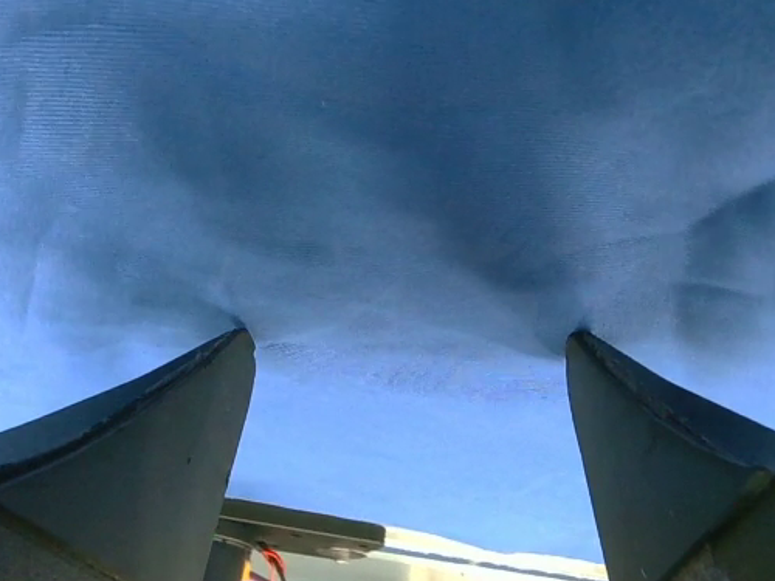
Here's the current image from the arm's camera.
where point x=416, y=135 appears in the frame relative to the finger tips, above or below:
Above.
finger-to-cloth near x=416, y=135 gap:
2.6 inches.
